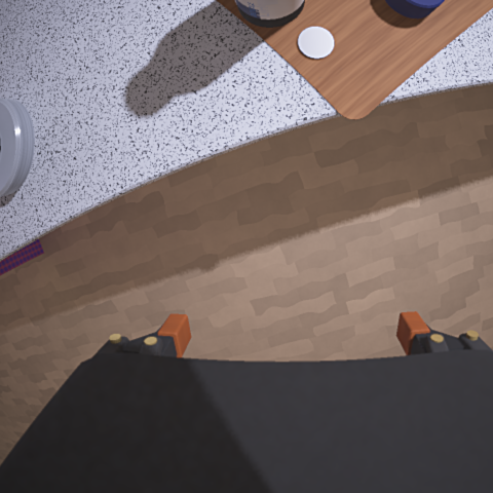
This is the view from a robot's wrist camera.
In the pointing direction, the distance still to close between the jaws and the surface at (x=157, y=126) is 4 inches.
In the pointing direction, the distance still to close between the jaws and the coin at (x=315, y=42) is 4 inches.
In the pointing direction, the distance still to close between the jaws and the surface at (x=28, y=157) is 4 inches.
In the pointing direction, the distance still to close between the jaws and the surface at (x=235, y=76) is 4 inches.
